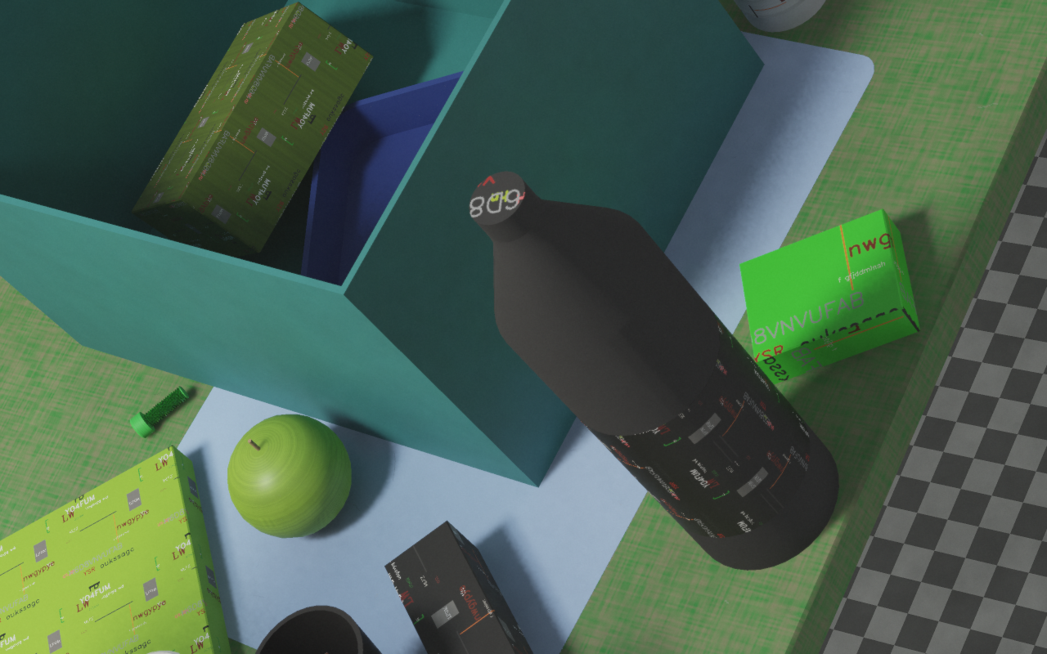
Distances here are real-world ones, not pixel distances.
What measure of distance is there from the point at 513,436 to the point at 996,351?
3.732ft

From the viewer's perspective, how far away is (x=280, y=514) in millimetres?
1707

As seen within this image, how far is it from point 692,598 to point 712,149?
0.298 m

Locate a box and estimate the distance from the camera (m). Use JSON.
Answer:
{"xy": [829, 297], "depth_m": 1.621}

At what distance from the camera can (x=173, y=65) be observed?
194.1 cm

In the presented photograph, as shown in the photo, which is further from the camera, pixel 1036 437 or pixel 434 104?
pixel 1036 437

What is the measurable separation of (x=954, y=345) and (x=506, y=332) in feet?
4.474

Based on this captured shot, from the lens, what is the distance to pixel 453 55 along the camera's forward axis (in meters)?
1.903

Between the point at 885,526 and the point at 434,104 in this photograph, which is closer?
the point at 434,104

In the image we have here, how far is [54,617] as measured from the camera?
178.6 centimetres

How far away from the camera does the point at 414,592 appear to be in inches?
64.57

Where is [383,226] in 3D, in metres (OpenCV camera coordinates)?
(-0.074, -0.053, 1.539)

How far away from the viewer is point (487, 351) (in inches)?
64.01

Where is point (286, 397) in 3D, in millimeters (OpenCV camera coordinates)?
(-145, 43, 1788)

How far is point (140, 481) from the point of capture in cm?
181.1

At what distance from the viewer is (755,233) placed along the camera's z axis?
5.598 ft

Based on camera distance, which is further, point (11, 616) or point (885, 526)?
point (885, 526)

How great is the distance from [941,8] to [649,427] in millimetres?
399
